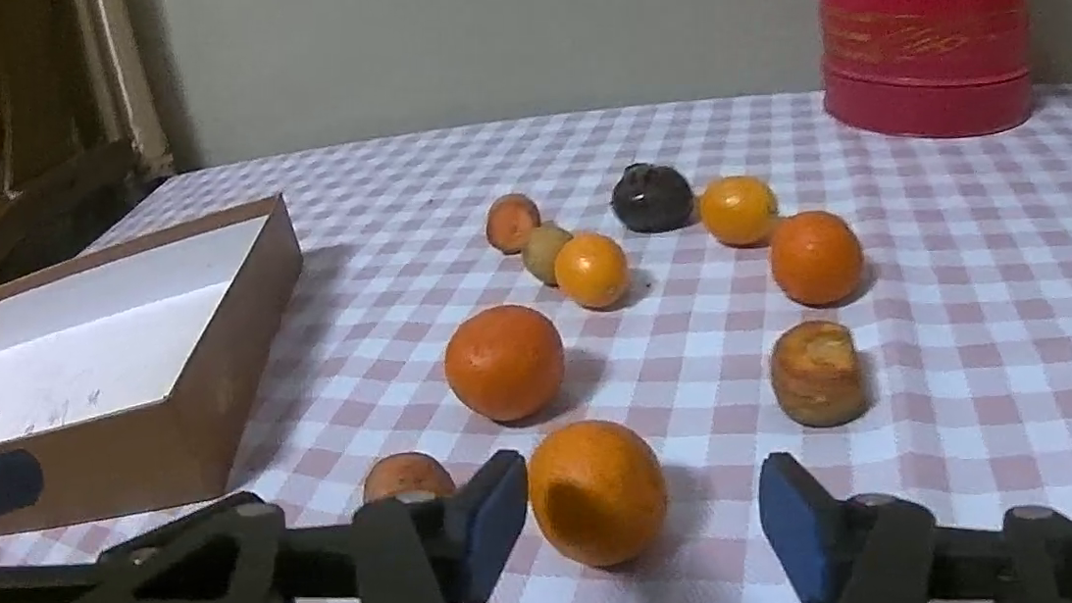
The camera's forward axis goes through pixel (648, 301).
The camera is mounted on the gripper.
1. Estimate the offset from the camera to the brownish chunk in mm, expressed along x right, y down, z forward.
(55, 25, 219)
